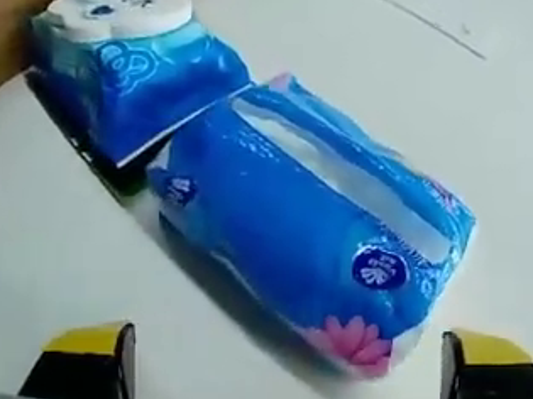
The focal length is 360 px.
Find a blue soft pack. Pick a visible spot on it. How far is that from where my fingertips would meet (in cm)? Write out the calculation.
Where the fingertips would meet: pixel (318, 311), depth ≈ 12.8 cm
Blue soft pack: pixel (346, 240), depth ≈ 12.4 cm
Forward = object depth - fingertip depth = 12.4 - 12.8 = -0.4 cm
Right of the fingertips ≈ 0.9 cm
Down from the fingertips ≈ -2.9 cm
Distance = sqrt(forward^2 + right^2 + down^2) = sqrt((-0.4)^2 + 0.9^2 + (-2.9)^2) = 3.1 cm
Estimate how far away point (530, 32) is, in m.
0.443
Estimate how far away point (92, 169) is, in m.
0.188
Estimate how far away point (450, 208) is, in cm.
13.8
